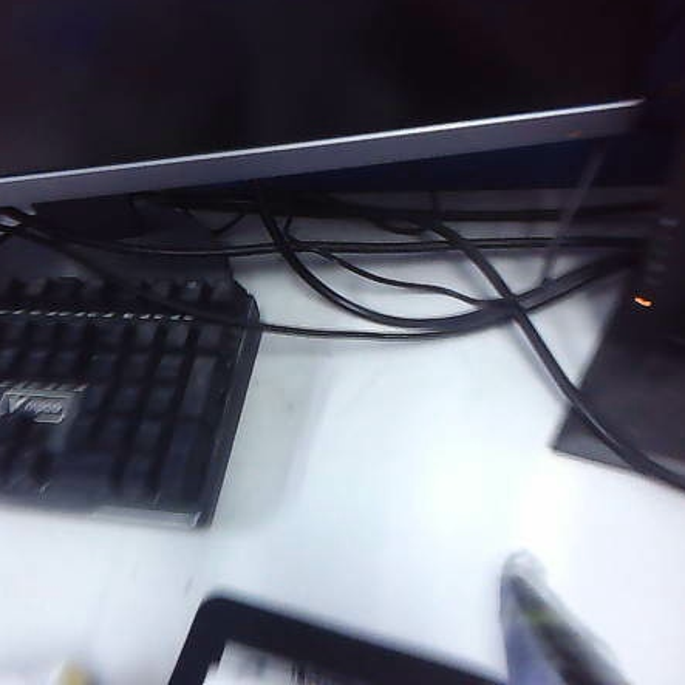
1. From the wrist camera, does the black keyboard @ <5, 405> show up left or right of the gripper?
left
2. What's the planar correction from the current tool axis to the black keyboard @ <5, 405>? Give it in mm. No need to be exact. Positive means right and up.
[-156, -168]
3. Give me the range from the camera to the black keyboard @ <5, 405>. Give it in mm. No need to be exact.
392
